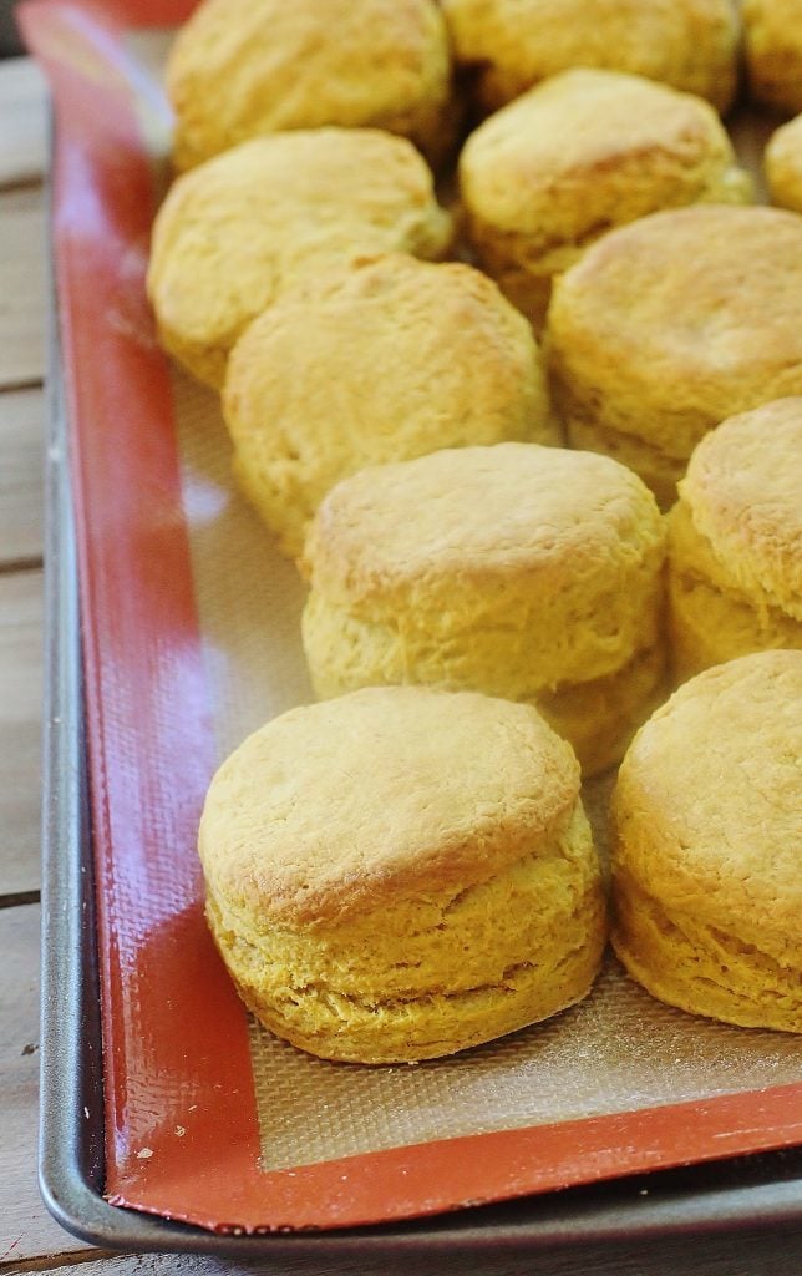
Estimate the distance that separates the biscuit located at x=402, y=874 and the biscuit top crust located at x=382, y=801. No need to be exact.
15 millimetres
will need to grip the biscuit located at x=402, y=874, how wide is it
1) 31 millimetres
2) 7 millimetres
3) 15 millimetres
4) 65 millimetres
4
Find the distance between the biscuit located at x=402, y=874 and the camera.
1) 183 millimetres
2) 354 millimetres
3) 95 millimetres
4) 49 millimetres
2
